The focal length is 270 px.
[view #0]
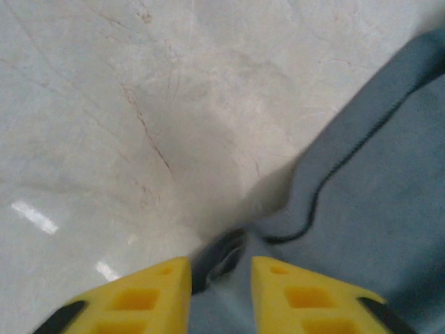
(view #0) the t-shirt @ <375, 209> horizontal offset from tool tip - right by 7.7 centimeters
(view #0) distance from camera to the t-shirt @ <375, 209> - 13.3 centimeters
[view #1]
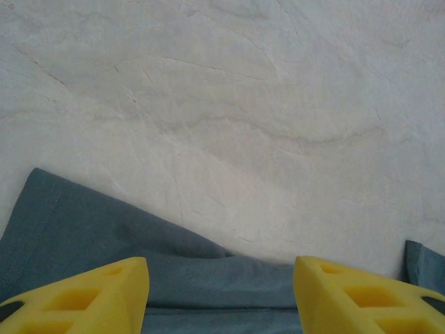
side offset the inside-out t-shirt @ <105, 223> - left by 8.4 centimeters
